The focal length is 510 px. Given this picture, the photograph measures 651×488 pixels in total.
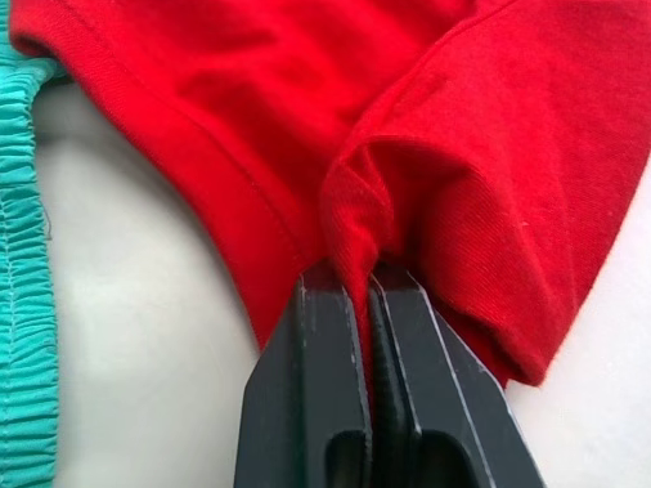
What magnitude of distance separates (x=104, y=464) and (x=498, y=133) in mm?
97

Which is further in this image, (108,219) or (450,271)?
(108,219)

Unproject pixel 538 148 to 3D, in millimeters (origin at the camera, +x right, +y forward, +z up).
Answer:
(44, 108, 20)

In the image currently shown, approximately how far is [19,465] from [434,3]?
14.4 cm

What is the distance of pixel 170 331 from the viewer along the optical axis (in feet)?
0.340

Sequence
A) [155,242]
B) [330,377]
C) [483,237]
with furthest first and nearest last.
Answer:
[155,242]
[483,237]
[330,377]

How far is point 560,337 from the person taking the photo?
3.65 inches

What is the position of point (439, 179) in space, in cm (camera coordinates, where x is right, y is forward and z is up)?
(1.9, 8.6, 1.1)

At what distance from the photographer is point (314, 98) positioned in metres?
0.122

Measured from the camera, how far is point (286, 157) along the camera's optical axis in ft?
0.371

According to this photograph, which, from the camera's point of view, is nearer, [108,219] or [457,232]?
[457,232]

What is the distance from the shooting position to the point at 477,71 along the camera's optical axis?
0.367 ft

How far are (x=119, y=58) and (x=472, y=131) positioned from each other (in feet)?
0.278

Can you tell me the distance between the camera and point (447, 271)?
0.084 metres

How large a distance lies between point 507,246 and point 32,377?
3.25 inches

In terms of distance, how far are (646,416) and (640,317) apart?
2.2 centimetres

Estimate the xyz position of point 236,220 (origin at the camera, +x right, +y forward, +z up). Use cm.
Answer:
(-1.9, 10.6, 0.5)

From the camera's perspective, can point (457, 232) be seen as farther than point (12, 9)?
No

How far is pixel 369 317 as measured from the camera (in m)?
0.071

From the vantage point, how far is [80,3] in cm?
12.3

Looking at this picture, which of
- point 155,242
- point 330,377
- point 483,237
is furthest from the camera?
point 155,242

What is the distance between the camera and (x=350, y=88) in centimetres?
12.7

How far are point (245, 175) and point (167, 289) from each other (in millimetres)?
30
